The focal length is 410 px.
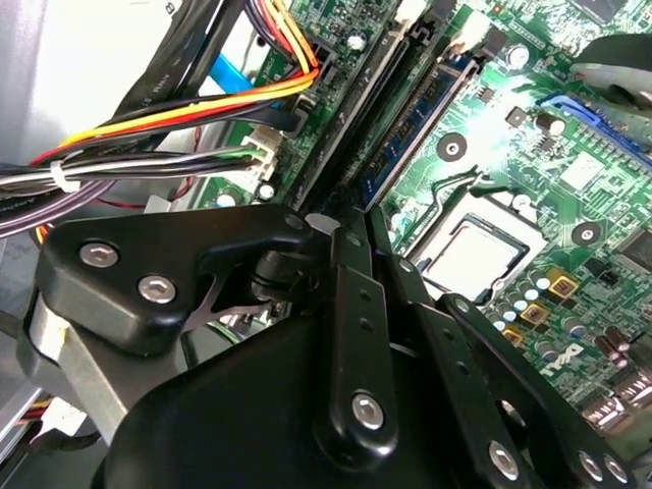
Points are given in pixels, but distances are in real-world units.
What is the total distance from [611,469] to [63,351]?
0.366 feet

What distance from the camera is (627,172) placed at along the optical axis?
0.164 meters

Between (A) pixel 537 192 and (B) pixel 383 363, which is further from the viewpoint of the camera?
(A) pixel 537 192

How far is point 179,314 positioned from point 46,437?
15.1 cm

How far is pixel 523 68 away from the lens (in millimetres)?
147

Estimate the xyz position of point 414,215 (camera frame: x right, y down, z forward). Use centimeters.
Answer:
(3.9, -1.1, 17.8)

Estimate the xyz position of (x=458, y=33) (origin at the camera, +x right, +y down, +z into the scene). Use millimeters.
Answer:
(43, -67, 129)

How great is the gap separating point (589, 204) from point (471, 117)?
0.219 feet

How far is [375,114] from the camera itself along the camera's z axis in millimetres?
152

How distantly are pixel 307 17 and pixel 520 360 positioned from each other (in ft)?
0.428

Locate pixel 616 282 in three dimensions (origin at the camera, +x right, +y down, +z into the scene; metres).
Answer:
(0.139, 0.020, 0.189)

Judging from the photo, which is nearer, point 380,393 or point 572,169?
point 380,393

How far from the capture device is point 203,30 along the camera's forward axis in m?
0.102

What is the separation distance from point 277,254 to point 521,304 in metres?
0.135

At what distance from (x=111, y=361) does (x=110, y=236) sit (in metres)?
0.024

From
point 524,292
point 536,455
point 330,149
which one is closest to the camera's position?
point 536,455

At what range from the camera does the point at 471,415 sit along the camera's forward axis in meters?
0.074

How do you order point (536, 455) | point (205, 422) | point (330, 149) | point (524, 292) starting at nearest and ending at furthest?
point (205, 422), point (536, 455), point (330, 149), point (524, 292)

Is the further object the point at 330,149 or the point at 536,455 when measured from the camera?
the point at 330,149

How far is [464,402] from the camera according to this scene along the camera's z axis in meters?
0.076

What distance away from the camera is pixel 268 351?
7.6cm

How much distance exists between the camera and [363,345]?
0.259ft

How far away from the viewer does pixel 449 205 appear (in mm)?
172
